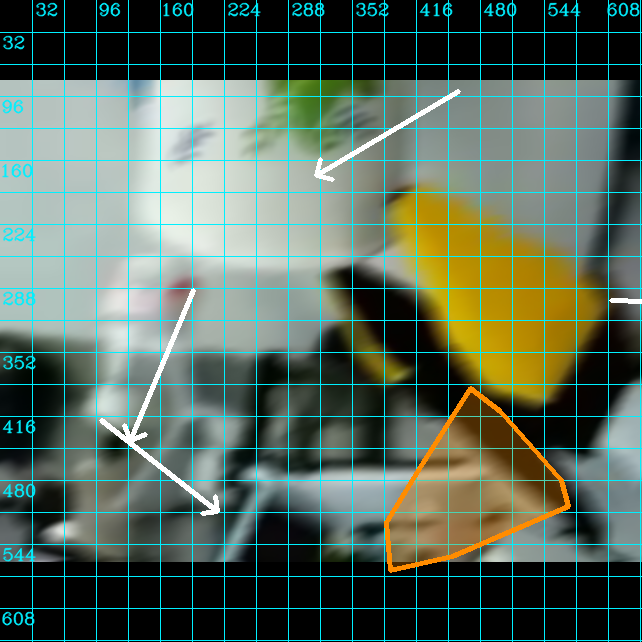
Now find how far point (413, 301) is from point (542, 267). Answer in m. 0.079 m
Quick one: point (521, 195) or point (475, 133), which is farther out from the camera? point (521, 195)
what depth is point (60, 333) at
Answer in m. 0.637 m
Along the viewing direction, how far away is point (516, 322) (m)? 0.083 m
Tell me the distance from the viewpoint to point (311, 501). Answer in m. 0.557 m
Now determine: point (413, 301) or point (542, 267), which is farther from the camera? point (413, 301)
